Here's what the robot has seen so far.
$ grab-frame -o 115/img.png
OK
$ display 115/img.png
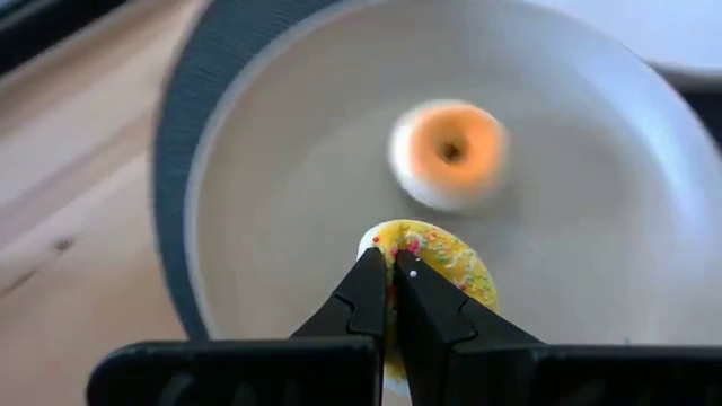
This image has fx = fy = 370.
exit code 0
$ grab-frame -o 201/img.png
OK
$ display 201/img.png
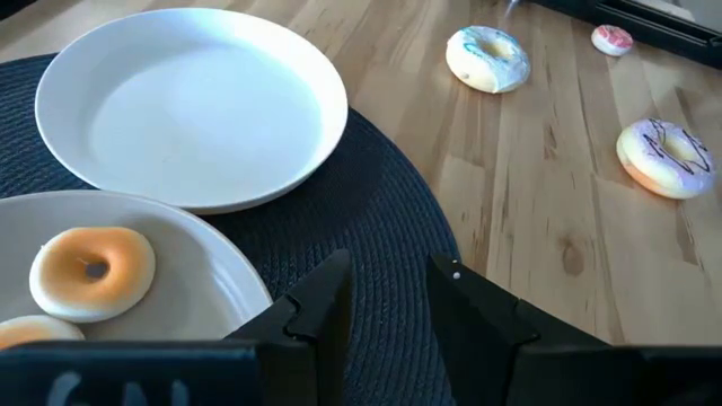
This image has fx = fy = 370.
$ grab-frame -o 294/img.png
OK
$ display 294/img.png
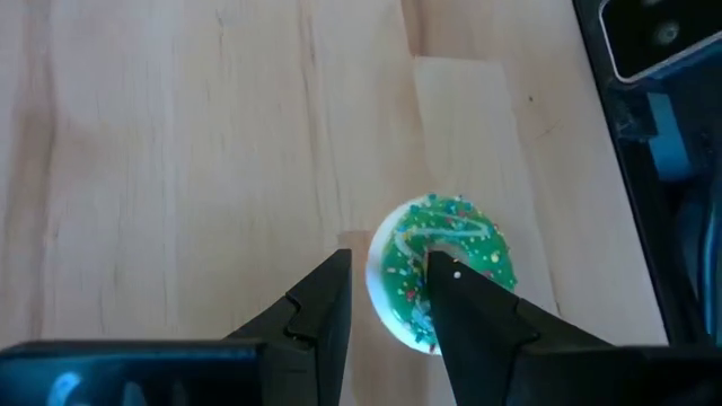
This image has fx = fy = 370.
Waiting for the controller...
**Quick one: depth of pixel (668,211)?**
roughly 161 millimeters

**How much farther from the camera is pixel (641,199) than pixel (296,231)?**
roughly 39 millimeters

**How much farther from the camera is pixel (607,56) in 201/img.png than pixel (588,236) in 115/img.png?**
304 millimeters

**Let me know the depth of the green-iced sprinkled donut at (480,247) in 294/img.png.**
roughly 112 millimeters

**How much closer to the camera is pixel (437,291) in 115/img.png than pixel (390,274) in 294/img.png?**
28 millimeters

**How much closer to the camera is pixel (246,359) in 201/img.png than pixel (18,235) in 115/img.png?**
139 millimeters

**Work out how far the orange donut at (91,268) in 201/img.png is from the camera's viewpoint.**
roughly 173 millimeters

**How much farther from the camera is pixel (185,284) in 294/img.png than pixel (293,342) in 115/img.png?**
73 millimeters

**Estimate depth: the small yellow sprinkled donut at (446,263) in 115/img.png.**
roughly 108 millimeters

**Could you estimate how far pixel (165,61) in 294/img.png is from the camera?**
roughly 122 millimeters

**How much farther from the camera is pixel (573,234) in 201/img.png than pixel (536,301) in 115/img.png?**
138 millimeters

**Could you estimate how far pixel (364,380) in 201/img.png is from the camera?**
roughly 192 millimeters

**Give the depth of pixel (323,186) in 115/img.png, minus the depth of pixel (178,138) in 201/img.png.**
-89 millimeters

